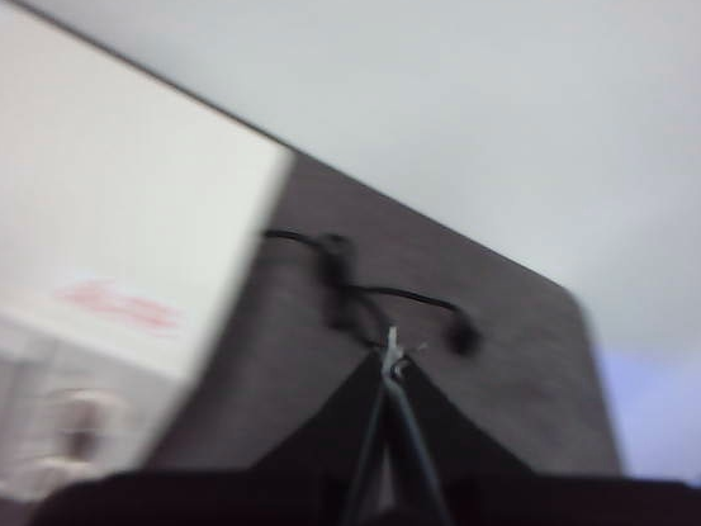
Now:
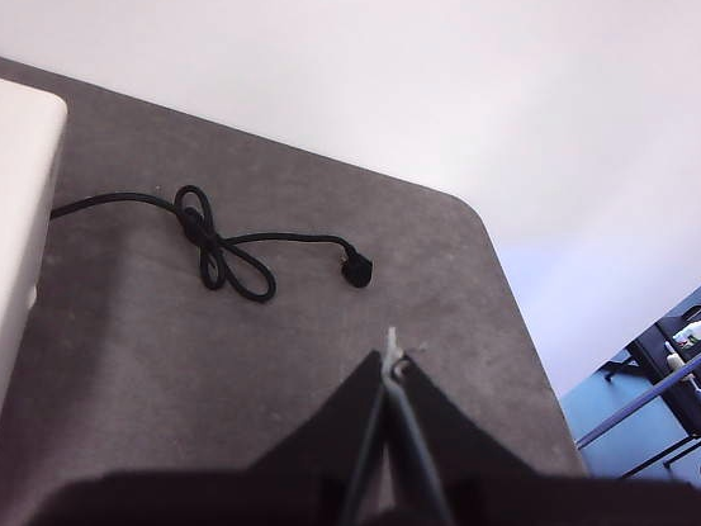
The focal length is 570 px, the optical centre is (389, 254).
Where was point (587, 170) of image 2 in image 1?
out of view
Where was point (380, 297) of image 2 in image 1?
[479, 370]
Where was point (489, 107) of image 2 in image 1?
[617, 209]
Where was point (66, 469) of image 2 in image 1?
[193, 460]
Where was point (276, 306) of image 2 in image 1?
hidden
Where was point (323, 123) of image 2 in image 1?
[454, 198]
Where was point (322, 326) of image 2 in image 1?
hidden
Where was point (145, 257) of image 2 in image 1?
[284, 289]
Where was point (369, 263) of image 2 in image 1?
[475, 334]
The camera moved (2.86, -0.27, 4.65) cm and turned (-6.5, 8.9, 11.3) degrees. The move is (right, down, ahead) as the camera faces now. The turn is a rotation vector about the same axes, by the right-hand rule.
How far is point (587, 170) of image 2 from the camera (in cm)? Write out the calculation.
In image 1: out of view, so can't triangulate
Estimated depth ≈ 92.6 cm
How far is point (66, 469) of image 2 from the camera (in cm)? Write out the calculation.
In image 1: (193, 460)
Lens distortion: small
Without the rotation = (193, 460) rotated by (6.5, -8.9, -11.3) degrees = (138, 443)
Parallax in x = 138 - 66 = 72 px
Pixels from centre = 138 - 389 = -251 px
Depth = (focal length * move right - pixels from centre * move ahead) / parallax = (570 * 2.86 - (-251) * 4.65) / 72 = (1630.2 - (-1167.15)) / 72 = 2797.35 / 72 = 38.9 cm
